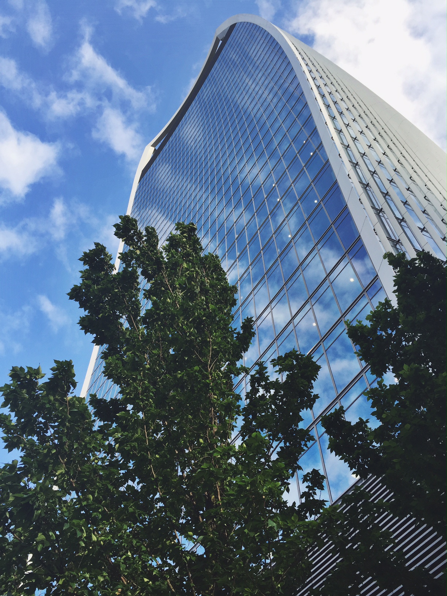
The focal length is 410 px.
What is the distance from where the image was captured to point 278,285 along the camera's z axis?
23969 millimetres

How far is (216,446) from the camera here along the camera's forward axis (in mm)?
7641

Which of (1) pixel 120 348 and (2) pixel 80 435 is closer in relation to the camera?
(2) pixel 80 435

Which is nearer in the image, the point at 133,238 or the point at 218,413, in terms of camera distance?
the point at 218,413

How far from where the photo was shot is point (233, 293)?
12062mm

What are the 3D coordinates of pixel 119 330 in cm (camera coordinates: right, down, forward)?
(-279, 87, 1115)

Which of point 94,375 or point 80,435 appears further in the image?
point 94,375

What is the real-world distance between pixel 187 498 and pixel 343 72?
166 feet

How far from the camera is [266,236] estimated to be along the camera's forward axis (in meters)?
28.0

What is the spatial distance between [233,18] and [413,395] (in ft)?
245

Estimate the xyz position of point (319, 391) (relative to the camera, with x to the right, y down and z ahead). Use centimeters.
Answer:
(393, 383, 1691)

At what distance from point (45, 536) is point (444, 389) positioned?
22.7ft

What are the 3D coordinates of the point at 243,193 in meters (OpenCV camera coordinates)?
(1.73, -9.10, 35.88)

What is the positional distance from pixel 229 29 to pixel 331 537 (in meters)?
77.6

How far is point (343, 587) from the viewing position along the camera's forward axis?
6.09 m

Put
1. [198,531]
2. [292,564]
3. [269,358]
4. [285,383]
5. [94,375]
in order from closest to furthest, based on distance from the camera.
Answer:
[292,564] < [198,531] < [285,383] < [269,358] < [94,375]

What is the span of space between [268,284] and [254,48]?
39752mm

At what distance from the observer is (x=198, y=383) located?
27.9 feet

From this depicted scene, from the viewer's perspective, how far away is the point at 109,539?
671cm

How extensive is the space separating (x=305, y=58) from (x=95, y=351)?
51.0 metres

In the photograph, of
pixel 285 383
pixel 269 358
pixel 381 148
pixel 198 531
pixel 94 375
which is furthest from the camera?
pixel 94 375

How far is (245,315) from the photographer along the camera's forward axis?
27156 millimetres

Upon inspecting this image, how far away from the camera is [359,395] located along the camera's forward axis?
14547 millimetres
